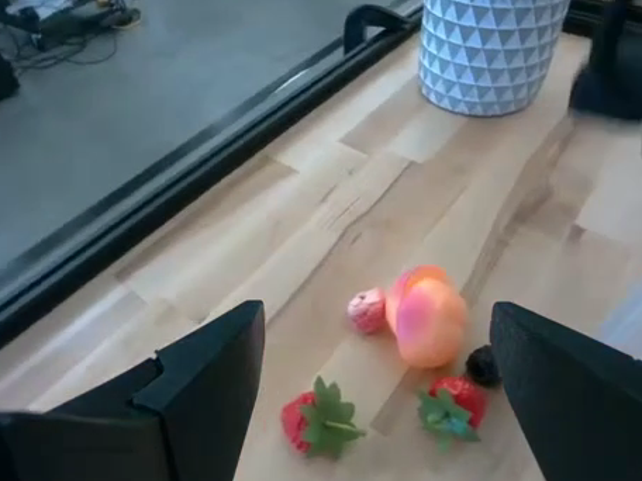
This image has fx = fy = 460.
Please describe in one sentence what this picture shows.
The picture shows the dark jaws of a gripper above a light wooden surface on which several small fruit-like items lie, with a textured, pale grey-blue container standing in the background.
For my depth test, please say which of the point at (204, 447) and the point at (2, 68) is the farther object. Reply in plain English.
the point at (2, 68)
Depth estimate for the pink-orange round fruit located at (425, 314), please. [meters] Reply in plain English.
Approximately 0.28 m.
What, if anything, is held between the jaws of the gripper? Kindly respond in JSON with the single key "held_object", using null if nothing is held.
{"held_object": null}
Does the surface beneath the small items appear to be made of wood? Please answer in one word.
Yes
